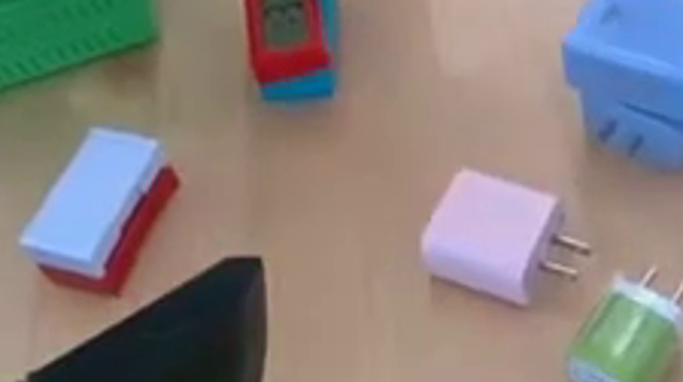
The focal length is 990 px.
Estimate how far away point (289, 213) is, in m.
0.424
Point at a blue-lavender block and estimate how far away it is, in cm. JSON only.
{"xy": [654, 68], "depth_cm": 37.0}
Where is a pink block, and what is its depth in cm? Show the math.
Position in the image: (493, 234)
Edge pixels: (432, 214), (544, 253)
Size in the image = sqrt((544 - 432)^2 + (253 - 214)^2) = 119 px
True size: about 4.5 cm
Depth = focal length * true size / size in the image = 990 * 4.5 / 119 = 37.4 cm
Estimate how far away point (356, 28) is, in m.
0.490
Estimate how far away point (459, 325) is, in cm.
37.6
